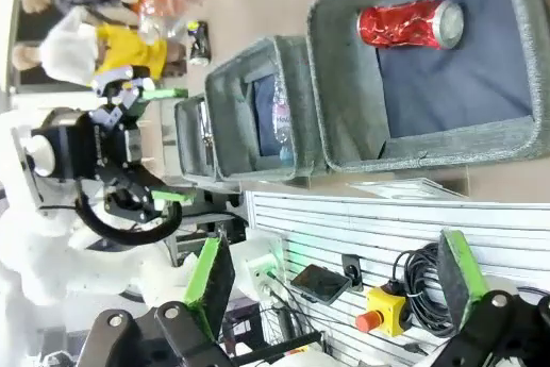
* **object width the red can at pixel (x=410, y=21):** 4.8 centimetres.
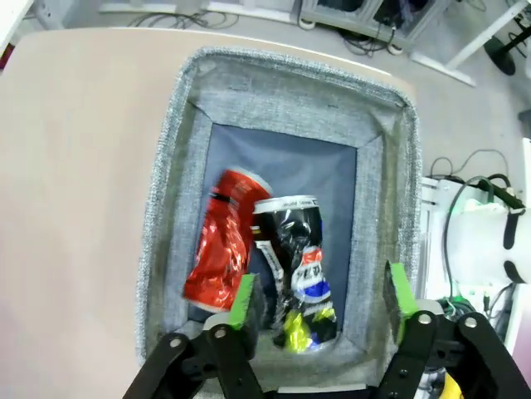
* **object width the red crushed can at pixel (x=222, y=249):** 4.6 centimetres.
